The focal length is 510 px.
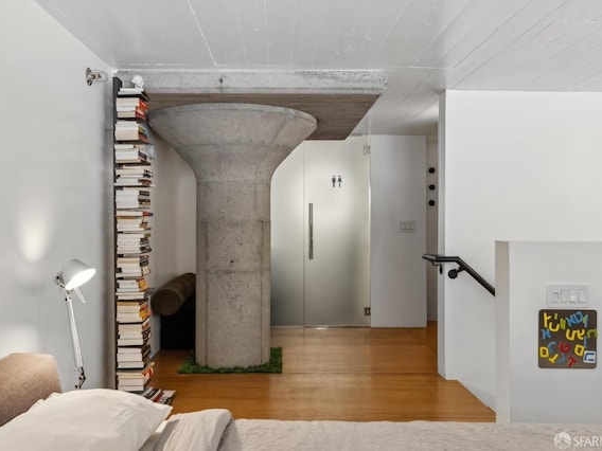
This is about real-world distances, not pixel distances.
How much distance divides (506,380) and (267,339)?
237 cm

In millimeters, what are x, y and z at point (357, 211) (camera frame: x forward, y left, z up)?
(6665, -735, 186)

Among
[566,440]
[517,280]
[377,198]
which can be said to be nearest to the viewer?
[566,440]

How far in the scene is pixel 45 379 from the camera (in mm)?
2141

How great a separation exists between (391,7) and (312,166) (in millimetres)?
3877

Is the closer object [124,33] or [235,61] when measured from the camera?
[124,33]

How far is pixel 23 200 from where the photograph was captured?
2494mm

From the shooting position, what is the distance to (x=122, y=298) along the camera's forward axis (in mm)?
3348

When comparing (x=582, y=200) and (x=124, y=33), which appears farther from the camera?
(x=582, y=200)

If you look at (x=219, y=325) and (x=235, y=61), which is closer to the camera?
(x=235, y=61)

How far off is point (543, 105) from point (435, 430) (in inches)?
141

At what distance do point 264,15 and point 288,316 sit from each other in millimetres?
4408

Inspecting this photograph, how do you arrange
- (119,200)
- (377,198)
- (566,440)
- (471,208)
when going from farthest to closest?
(377,198), (471,208), (119,200), (566,440)

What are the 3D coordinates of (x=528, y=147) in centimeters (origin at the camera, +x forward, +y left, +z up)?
(453, -199, 68)

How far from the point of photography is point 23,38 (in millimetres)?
2490

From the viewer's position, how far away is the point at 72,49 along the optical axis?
10.1 ft

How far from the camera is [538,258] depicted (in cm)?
283

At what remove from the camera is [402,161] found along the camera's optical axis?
6721 millimetres

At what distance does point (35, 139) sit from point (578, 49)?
3377 millimetres

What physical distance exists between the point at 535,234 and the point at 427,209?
2671mm

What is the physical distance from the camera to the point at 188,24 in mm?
2999

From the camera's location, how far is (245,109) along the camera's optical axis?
4367 millimetres

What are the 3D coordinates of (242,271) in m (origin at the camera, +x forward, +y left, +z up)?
(4.62, 0.54, -0.42)
